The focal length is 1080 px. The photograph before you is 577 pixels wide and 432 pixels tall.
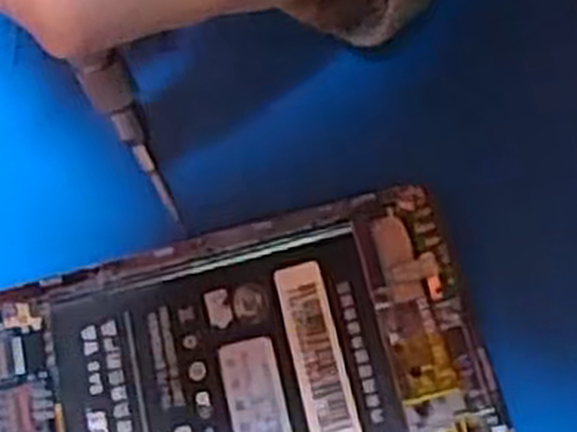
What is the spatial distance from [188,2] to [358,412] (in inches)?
3.76

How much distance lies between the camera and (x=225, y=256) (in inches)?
9.95

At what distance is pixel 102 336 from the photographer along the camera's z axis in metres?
0.249

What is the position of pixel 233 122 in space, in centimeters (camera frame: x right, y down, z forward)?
(-1.4, -2.3, 26.8)

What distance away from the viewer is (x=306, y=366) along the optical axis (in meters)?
0.240

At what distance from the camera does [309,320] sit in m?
0.245

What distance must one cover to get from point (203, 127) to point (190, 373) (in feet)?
0.202

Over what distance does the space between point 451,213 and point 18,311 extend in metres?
0.103

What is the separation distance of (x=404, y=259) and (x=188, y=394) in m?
0.057

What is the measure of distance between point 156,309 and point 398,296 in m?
0.056

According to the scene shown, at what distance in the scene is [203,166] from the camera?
0.264m

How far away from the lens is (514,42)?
26.7cm

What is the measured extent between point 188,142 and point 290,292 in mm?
47

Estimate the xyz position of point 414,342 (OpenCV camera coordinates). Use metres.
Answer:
(0.028, 0.028, 0.239)

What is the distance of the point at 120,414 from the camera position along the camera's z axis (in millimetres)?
242

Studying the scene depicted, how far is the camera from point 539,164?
0.255m

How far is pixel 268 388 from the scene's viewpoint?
0.240 metres

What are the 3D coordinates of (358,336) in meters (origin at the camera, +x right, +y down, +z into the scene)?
(0.016, 0.027, 0.242)
